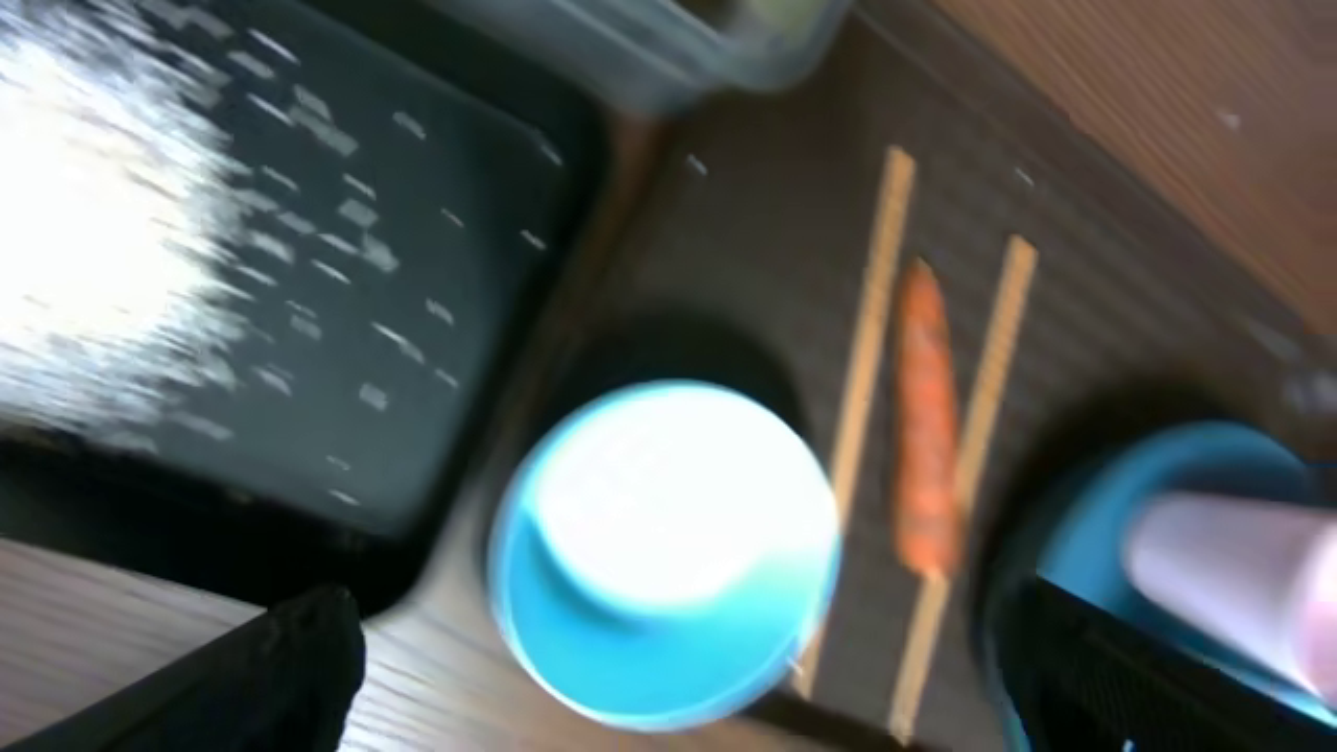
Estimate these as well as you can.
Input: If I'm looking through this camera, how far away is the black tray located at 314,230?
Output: 8.9 inches
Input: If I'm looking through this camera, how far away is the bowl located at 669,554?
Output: 10.4 inches
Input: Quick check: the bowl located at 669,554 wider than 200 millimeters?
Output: no
